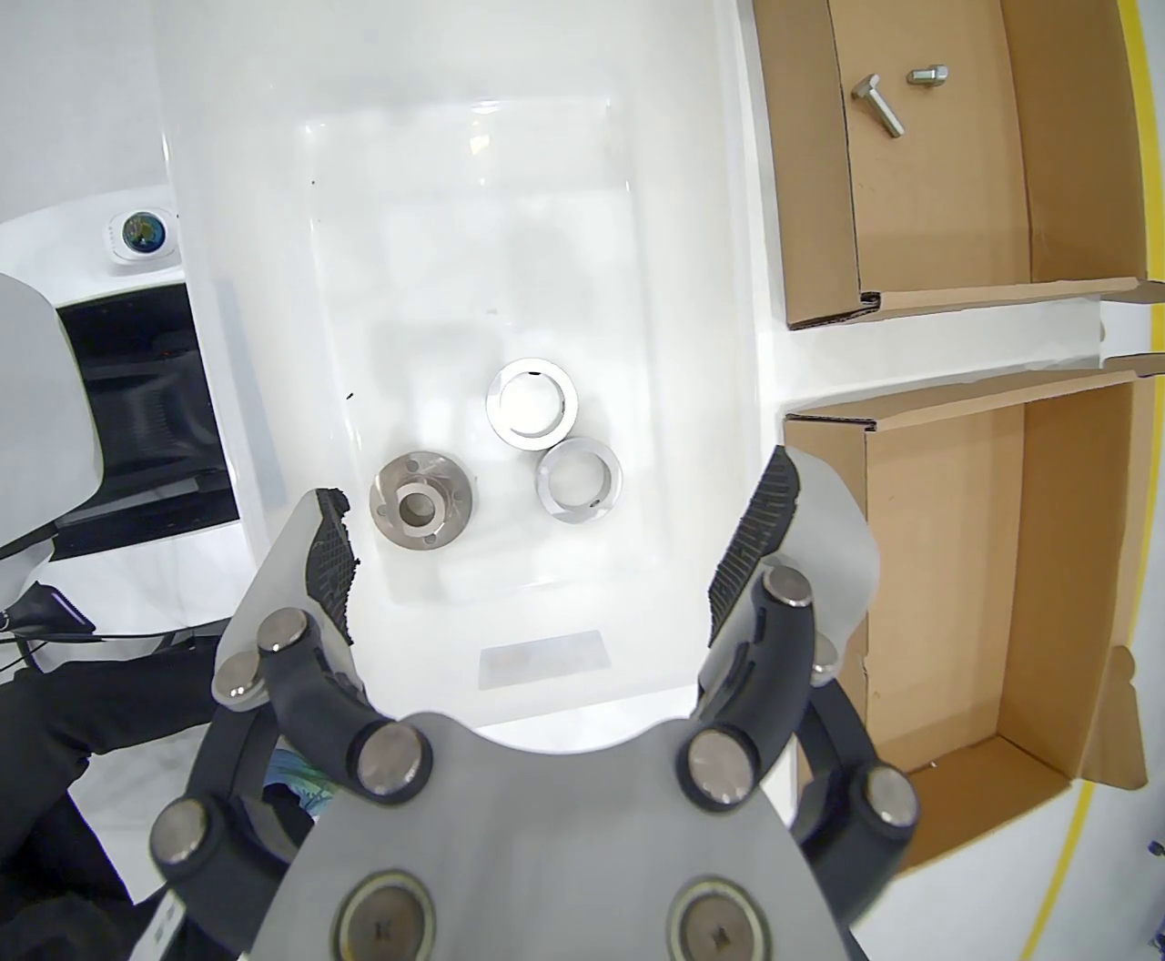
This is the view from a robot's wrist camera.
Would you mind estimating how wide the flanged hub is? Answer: Roughly 5.6 cm
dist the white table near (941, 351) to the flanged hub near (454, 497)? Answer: Roughly 33.5 cm
